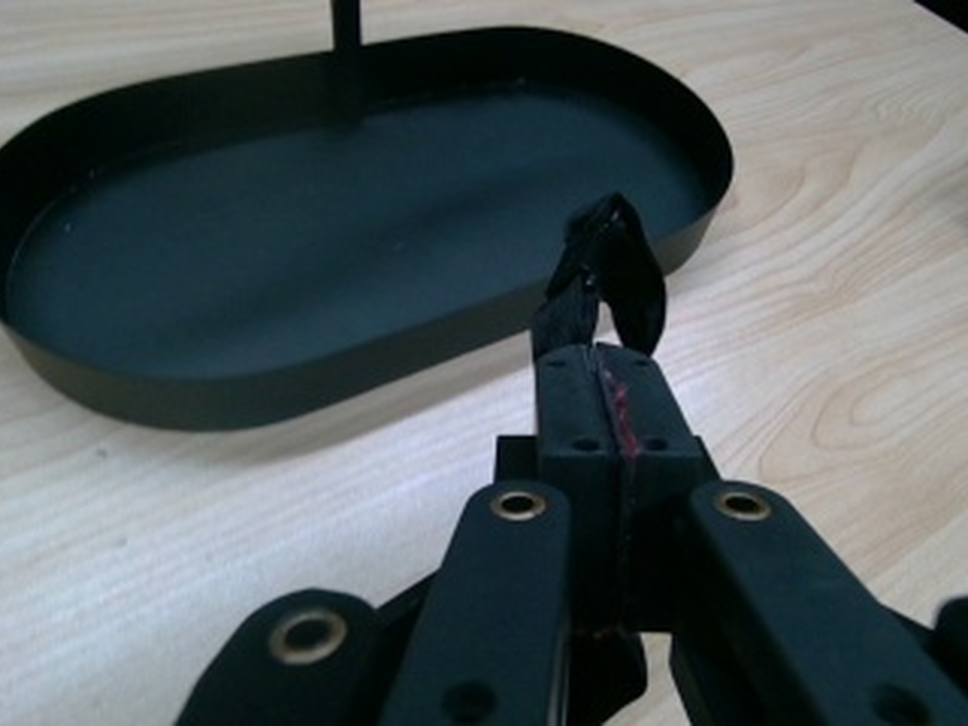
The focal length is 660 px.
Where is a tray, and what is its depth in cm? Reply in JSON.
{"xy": [340, 228], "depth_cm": 26.4}
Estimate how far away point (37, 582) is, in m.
0.173
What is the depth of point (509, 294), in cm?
22.4
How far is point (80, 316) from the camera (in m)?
0.221
